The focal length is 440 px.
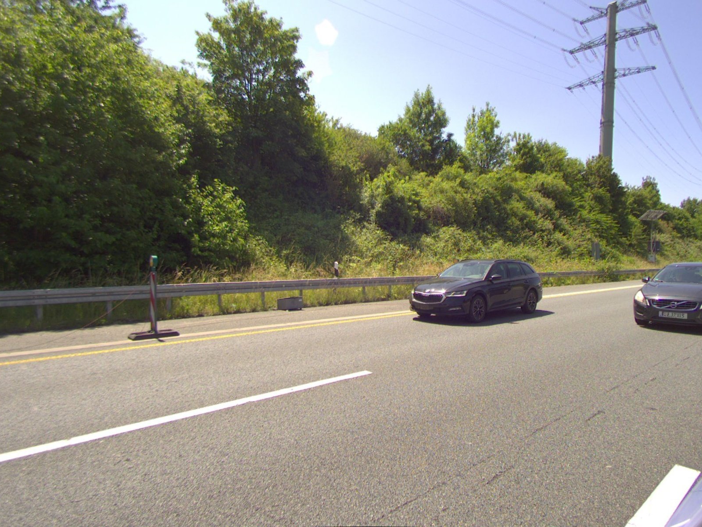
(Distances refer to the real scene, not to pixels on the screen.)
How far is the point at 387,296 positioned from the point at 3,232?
39.3 ft

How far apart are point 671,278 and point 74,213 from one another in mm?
15869

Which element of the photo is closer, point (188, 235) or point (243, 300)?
point (243, 300)

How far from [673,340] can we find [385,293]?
30.4 feet

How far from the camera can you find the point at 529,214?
33.4 metres

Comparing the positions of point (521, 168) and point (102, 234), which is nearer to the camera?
point (102, 234)

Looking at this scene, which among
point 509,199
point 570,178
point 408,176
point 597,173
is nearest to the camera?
point 408,176

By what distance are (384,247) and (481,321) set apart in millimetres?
11869

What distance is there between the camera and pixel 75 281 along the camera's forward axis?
1265cm

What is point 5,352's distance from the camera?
6921 millimetres

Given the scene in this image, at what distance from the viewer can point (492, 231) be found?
29960 millimetres

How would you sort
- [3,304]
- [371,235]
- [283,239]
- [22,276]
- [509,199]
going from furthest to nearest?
[509,199], [371,235], [283,239], [22,276], [3,304]

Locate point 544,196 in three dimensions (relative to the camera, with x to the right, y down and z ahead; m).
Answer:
(18.31, -6.14, 40.40)

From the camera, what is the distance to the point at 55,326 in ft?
31.5

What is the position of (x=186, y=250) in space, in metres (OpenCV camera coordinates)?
(-5.70, -0.43, 15.41)

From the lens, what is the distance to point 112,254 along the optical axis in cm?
1308

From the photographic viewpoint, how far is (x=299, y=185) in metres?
23.4

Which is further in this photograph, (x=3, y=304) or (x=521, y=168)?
(x=521, y=168)

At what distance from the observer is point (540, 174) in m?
42.7

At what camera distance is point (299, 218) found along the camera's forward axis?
806 inches

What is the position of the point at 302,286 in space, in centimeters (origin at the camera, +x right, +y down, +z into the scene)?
(-150, 70, 1381)

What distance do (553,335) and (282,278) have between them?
9970mm

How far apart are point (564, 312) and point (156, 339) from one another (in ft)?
33.4
